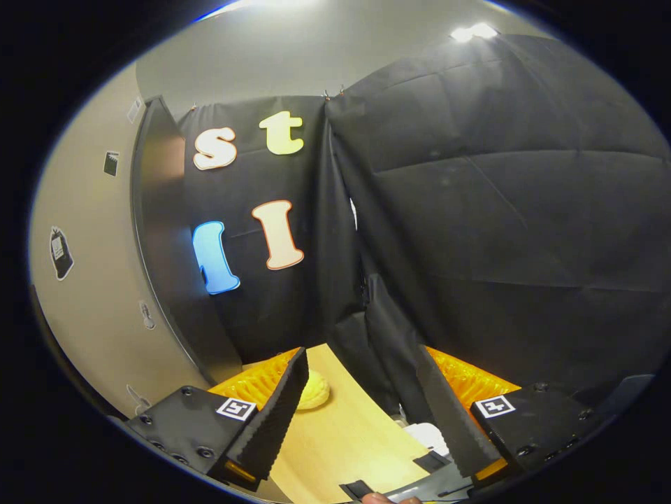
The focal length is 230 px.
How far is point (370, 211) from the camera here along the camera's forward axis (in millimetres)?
814

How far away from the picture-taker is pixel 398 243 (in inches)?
28.61

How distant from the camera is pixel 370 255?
2.947 feet

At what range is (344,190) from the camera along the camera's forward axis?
0.920m

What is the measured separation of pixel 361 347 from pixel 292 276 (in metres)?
0.479

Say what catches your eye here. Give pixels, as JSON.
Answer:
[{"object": "open cabinet door", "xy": [122, 266]}]

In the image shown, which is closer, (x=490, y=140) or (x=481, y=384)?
(x=481, y=384)

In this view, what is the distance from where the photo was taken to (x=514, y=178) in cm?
36.6

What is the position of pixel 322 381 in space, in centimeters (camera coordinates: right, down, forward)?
(-4.8, 41.0, 53.4)

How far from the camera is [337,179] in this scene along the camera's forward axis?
92.4cm

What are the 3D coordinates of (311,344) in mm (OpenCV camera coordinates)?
(-127, 505, 994)

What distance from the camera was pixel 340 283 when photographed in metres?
0.960

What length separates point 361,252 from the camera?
0.928 meters

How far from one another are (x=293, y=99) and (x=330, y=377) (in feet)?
4.647

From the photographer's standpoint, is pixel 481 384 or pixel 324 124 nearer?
pixel 481 384

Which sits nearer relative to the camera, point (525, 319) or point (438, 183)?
point (525, 319)

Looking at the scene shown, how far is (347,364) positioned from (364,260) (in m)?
0.594

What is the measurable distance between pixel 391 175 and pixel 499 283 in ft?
1.642
